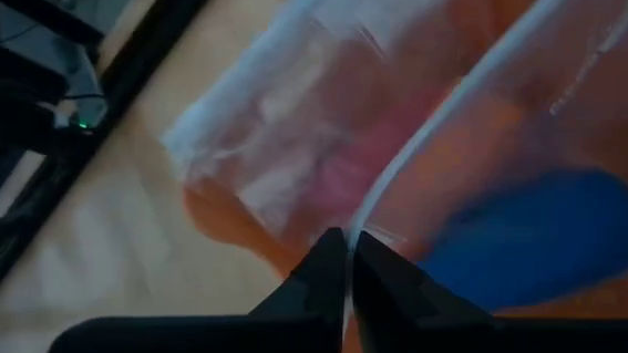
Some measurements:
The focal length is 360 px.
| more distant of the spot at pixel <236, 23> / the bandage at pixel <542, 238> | the spot at pixel <236, 23> |
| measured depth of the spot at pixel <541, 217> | 16.4 centimetres |
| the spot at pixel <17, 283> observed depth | 51.9 centimetres |
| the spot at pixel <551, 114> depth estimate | 16.5 centimetres |
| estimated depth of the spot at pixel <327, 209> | 18.8 centimetres |
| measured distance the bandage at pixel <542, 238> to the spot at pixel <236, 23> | 36.3 centimetres |
